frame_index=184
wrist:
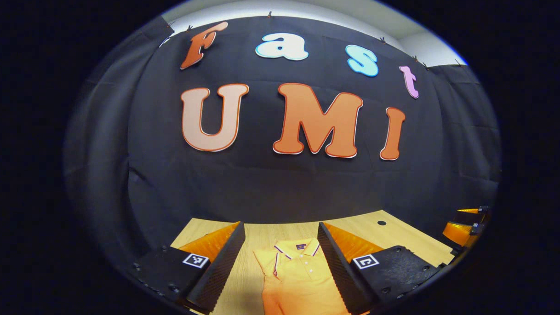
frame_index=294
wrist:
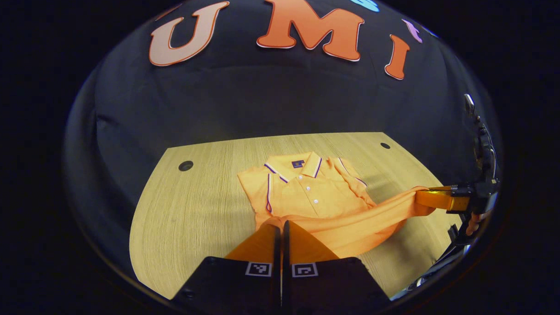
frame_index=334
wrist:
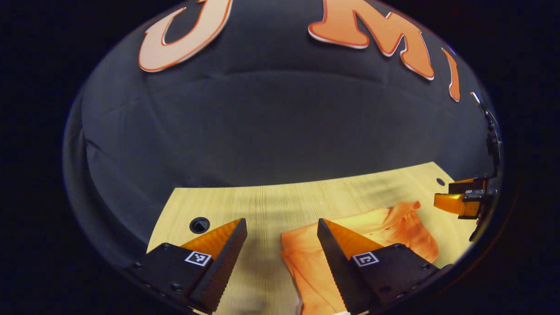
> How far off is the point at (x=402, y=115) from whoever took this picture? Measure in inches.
I'd estimate 10.5 inches.
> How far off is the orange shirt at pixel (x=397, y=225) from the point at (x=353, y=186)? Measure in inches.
7.3 inches
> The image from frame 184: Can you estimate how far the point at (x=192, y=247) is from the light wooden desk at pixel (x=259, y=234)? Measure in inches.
Roughly 22.3 inches in a straight line.
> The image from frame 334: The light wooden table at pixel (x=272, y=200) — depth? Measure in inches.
Depth: 13.9 inches.
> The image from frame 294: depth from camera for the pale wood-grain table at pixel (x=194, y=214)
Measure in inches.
It's 11.3 inches away.
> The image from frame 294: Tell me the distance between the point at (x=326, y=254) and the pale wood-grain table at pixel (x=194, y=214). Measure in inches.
Best guess: 12.8 inches.
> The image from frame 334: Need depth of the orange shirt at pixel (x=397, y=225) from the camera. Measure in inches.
Its depth is about 8.7 inches.
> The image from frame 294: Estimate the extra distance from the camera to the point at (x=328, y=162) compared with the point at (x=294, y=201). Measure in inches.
by 5.2 inches
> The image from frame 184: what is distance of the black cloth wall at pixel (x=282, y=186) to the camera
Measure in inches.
Roughly 24.3 inches from the viewpoint.
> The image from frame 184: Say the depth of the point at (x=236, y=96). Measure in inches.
That's 20.6 inches.
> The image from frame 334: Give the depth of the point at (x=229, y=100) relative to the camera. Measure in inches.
Somewhere near 9.6 inches.
